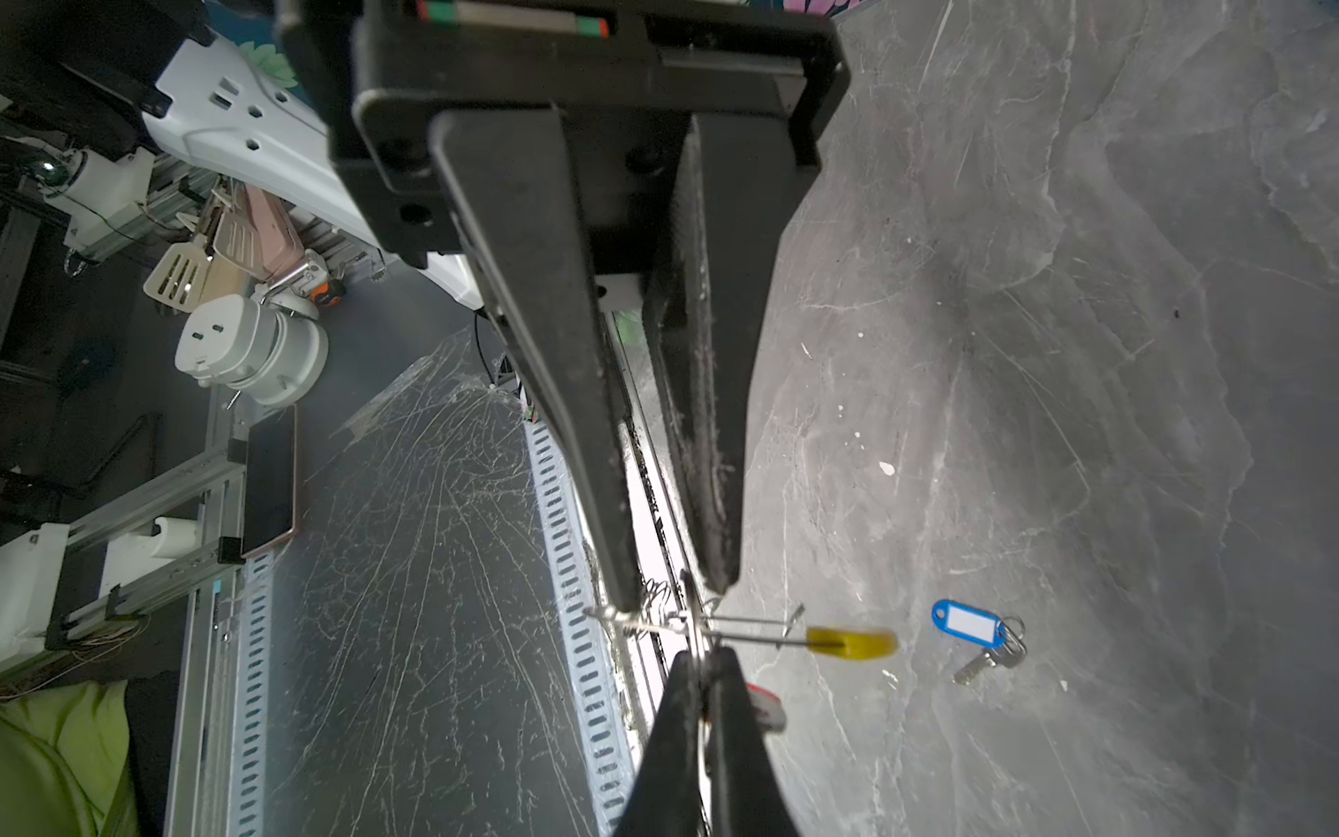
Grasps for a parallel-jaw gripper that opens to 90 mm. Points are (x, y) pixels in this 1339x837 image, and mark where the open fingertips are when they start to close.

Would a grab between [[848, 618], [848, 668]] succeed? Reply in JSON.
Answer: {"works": true}

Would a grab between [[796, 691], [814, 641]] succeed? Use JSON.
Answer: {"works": false, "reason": "finger_hits_object"}

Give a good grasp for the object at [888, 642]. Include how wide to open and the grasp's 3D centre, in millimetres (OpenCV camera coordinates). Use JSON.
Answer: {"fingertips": [[851, 673], [852, 614]], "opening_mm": 38, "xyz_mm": [111, 167, 350]}

